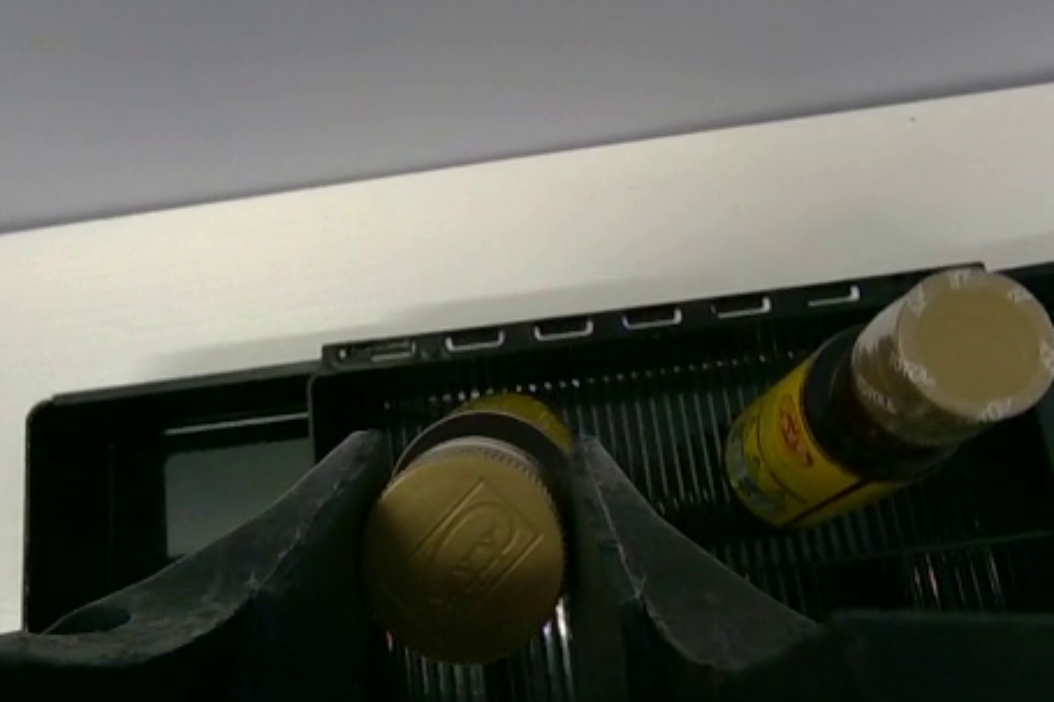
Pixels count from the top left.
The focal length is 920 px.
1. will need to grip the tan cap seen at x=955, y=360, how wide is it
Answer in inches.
1.4
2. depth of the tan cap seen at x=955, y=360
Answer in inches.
6.3
